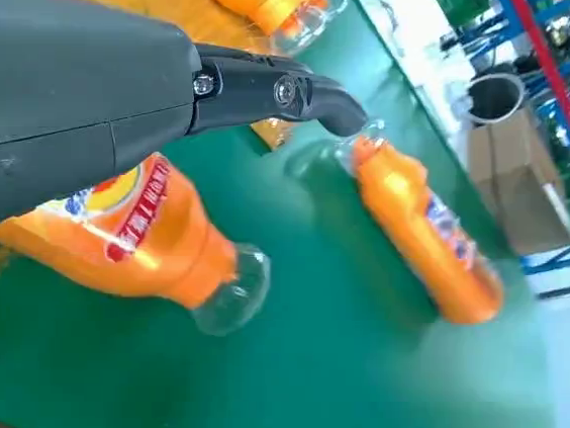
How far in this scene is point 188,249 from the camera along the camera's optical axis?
214 millimetres

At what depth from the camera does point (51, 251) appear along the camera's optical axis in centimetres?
17.8

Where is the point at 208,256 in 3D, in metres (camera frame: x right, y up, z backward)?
(-0.041, -0.023, -0.228)

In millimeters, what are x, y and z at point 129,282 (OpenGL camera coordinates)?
(-73, -33, -198)

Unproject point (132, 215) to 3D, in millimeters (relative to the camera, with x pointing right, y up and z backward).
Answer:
(-69, 0, -192)

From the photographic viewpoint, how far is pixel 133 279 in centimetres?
19.8

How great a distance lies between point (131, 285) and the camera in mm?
200

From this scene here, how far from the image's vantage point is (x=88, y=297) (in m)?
0.24

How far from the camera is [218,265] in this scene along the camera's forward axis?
0.23m

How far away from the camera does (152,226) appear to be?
19.9 cm

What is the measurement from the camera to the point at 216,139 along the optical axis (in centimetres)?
36.7

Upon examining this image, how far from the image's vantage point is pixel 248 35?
437 millimetres
